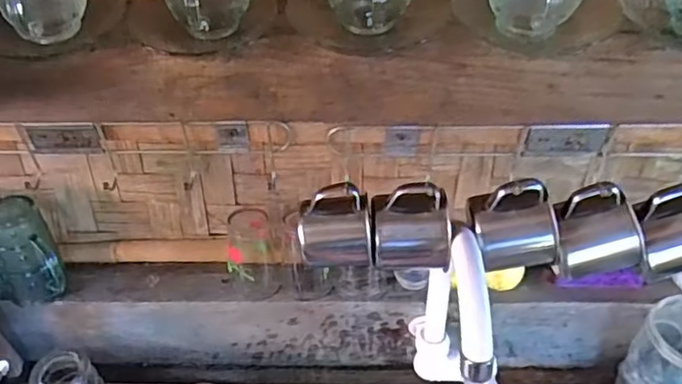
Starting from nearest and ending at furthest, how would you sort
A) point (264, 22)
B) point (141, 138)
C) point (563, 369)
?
point (141, 138) < point (264, 22) < point (563, 369)

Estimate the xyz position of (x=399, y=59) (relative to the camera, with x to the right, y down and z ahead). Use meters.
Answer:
(0.047, -0.110, 0.524)

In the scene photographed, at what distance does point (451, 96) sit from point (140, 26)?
0.284 meters

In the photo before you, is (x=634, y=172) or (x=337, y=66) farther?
(x=634, y=172)

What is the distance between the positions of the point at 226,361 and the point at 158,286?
5.38 inches

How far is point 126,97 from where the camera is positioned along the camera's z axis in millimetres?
491

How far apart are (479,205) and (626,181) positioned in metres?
0.303

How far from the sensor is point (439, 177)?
74.0 cm

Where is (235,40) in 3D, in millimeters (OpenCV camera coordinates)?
(-93, -132, 537)

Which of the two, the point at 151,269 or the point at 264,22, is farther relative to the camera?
the point at 151,269

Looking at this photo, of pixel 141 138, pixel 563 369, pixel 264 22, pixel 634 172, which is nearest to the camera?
pixel 141 138

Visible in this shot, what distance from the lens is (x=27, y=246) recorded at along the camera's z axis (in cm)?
70.0

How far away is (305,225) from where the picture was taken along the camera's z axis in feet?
1.666

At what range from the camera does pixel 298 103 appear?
48.1 centimetres

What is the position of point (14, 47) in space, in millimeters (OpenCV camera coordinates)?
(-290, -128, 528)

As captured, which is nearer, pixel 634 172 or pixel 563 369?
pixel 634 172

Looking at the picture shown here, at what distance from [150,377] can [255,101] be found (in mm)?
502

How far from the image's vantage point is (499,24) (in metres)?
0.559

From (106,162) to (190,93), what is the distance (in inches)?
11.91

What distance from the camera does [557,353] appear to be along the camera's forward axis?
2.609 ft

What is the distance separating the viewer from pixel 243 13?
1.777 feet

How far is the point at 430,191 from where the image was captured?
491 millimetres

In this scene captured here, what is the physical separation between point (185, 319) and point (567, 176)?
19.23 inches
